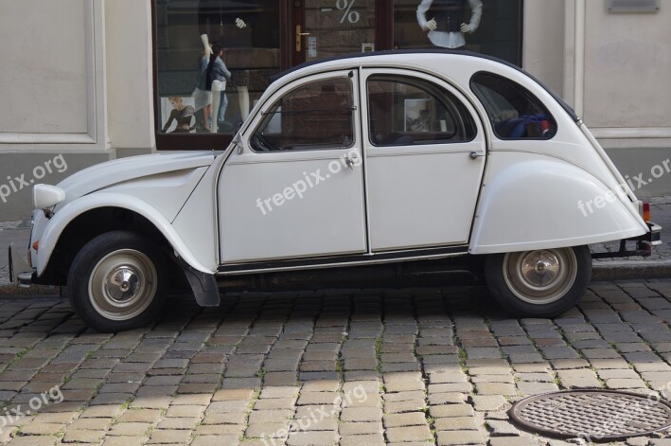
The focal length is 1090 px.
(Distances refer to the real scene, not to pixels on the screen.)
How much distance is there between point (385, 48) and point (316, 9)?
934 millimetres

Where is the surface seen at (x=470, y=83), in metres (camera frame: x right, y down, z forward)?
(0.89, -0.92, 7.20)

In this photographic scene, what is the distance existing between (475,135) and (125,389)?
2.82 metres

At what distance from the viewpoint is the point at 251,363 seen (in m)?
6.28

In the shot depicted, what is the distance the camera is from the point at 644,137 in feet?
39.0

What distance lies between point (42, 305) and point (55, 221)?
55.4 inches

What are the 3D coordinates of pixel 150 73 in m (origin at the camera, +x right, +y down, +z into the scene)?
(-2.07, -1.68, 12.19)

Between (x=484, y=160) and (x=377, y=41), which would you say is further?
(x=377, y=41)

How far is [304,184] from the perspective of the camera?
7.01 meters

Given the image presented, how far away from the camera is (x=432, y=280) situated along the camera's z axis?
25.9 feet

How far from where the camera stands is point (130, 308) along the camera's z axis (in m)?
7.18

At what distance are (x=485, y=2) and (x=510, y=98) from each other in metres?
5.51

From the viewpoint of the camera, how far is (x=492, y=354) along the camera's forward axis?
6290mm

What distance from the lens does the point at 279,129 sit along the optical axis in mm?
7088

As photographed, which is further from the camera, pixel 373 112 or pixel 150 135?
pixel 150 135

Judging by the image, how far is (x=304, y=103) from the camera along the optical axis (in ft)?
23.4

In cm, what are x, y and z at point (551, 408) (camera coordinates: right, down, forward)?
(102, 88, 517)

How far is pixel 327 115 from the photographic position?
7.13m

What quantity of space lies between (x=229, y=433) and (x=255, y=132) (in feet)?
8.40

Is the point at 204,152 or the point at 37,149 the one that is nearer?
the point at 204,152

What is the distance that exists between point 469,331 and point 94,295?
244cm
